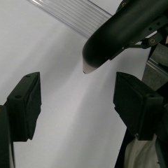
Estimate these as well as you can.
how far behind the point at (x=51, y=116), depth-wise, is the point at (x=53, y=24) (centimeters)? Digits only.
6.8
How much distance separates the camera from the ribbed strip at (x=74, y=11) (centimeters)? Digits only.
33.0
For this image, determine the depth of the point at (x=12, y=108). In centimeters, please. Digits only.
7.1
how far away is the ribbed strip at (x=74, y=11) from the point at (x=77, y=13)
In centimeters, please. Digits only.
0.8
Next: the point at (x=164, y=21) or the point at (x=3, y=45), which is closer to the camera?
point at (x=164, y=21)
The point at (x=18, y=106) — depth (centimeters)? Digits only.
7.1
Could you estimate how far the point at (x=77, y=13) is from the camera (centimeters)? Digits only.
33.1
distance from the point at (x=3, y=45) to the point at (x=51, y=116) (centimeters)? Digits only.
14.2
